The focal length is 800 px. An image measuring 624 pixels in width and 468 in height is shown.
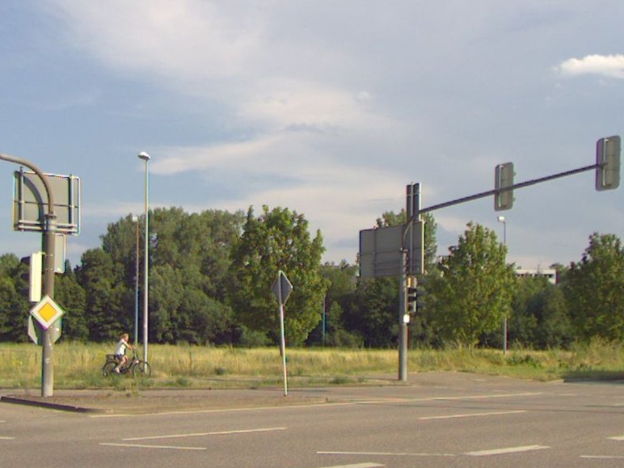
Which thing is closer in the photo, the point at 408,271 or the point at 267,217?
the point at 408,271

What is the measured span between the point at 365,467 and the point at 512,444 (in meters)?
2.82

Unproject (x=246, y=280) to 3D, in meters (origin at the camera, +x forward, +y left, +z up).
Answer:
(42.22, 3.53, -2.40)

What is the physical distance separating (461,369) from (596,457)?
2004cm

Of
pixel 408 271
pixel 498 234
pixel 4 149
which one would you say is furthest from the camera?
pixel 498 234

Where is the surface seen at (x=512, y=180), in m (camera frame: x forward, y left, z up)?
(24.69, -5.65, 1.43)

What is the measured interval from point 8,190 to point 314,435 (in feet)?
36.2

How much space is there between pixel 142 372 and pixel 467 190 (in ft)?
37.5

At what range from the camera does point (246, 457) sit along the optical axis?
336 inches

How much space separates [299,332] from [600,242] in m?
29.4

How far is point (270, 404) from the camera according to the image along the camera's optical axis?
15.5 m

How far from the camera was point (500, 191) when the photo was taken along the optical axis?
83.0ft

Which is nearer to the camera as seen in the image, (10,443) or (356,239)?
(10,443)

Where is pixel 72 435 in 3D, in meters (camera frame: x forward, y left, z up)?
(10.35, 3.25, -2.63)

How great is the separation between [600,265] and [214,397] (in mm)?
50299

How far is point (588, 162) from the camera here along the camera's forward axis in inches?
914

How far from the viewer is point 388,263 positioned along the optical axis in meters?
28.5

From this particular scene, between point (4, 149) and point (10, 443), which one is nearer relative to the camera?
point (10, 443)

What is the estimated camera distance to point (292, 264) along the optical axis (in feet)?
143

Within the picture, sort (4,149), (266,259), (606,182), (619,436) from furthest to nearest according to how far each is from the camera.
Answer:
(266,259) > (606,182) > (4,149) > (619,436)

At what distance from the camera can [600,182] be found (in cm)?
2304

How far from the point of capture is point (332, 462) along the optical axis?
27.0 feet

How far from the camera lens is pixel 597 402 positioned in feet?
54.2
